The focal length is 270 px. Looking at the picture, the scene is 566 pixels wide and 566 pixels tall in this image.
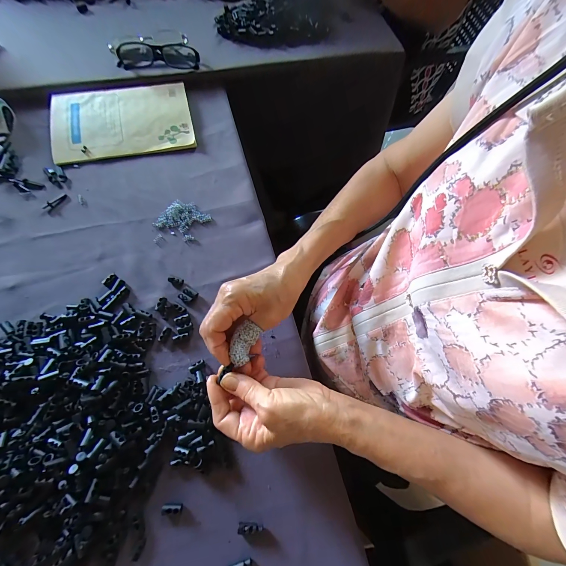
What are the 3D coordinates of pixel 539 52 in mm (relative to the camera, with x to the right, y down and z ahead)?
(154, -138, 163)

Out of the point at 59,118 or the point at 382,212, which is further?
the point at 59,118

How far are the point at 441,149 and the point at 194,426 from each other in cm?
38.7

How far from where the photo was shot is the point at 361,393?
316mm

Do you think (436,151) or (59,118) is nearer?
(436,151)

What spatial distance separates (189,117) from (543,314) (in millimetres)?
514

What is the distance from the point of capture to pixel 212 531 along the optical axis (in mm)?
265

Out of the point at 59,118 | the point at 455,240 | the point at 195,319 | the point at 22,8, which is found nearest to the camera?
the point at 455,240

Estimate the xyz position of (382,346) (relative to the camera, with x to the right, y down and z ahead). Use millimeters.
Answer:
(99, 64, 271)

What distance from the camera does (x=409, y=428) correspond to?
24.7 centimetres

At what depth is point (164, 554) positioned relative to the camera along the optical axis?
256 millimetres

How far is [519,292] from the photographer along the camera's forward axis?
156 mm

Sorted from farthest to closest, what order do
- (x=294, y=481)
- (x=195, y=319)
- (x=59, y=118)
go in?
(x=59, y=118) > (x=195, y=319) > (x=294, y=481)

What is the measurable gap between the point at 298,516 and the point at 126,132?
1.831ft

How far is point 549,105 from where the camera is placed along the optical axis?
121 mm

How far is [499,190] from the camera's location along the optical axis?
0.17 m

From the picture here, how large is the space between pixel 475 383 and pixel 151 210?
0.42 meters

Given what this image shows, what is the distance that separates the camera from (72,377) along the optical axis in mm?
283

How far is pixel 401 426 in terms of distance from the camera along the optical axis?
0.803 ft

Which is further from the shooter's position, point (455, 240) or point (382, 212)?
point (382, 212)

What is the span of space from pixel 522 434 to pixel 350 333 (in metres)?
0.17

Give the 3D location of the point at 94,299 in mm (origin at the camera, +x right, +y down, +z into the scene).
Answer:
(-231, 20, 333)

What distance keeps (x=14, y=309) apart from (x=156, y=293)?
0.540ft
